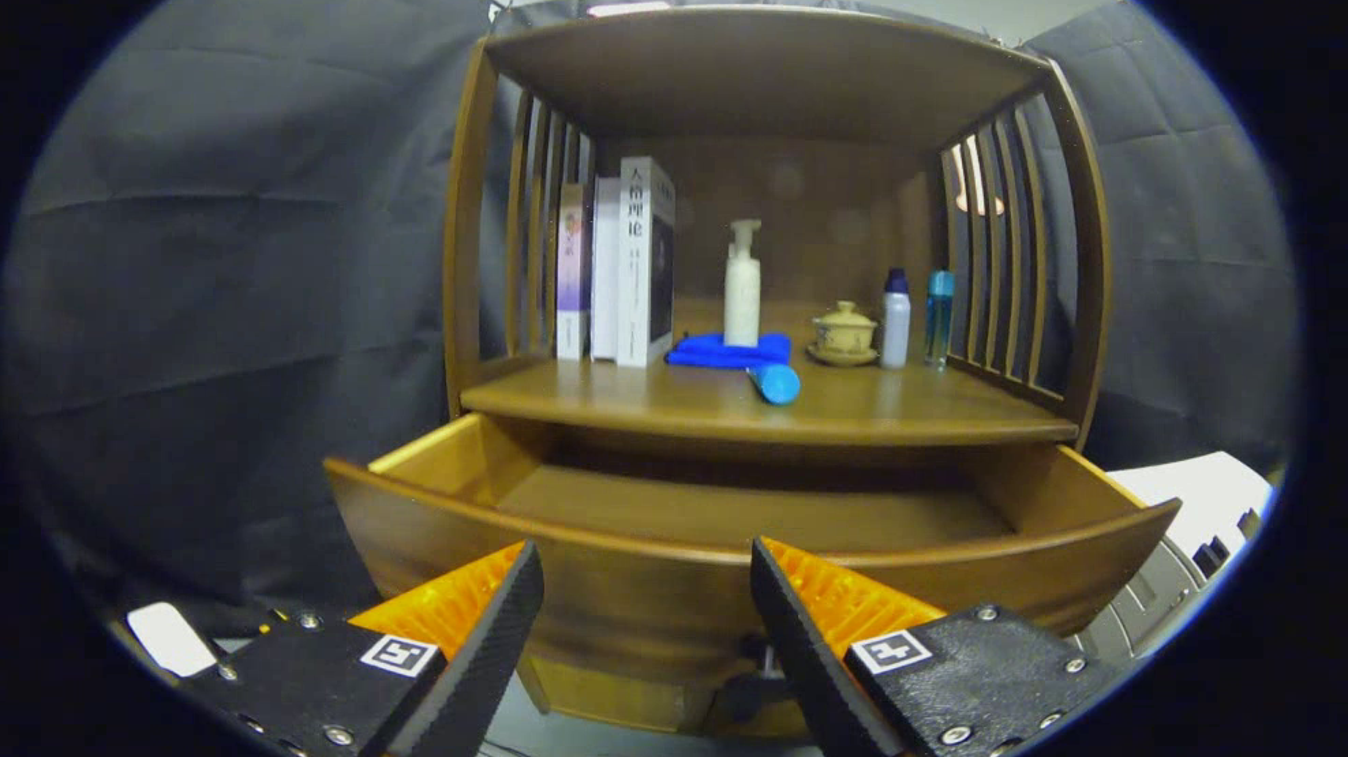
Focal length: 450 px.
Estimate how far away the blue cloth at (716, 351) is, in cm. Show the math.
Actual span ≈ 14.1 cm
Edge pixels: (670, 351), (790, 351)
Span in pixels = 790 - 670 = 120 px
Distance from the camera = focal length × actual span / span in pixels = 450 × 14.1 / 120 = 52.9 cm
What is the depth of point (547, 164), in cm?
49.4
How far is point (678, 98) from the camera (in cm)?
46.6
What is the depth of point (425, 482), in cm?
28.1
